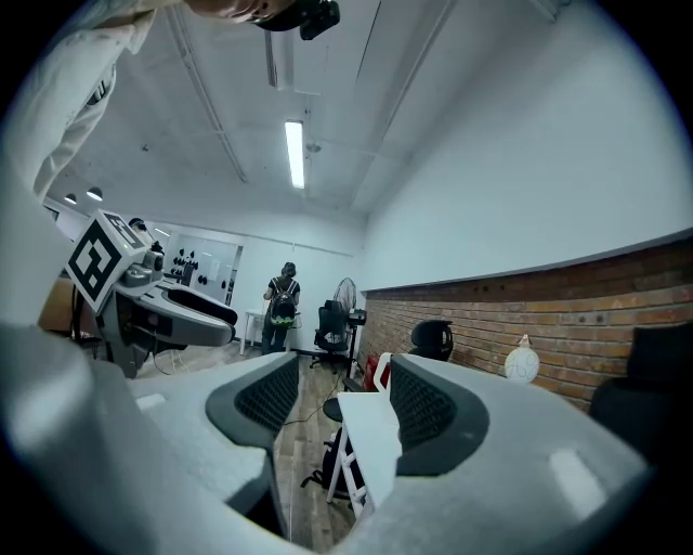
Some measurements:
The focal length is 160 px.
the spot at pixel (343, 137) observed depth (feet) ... 6.3
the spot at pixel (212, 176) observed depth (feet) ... 10.4
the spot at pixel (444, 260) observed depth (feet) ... 3.8
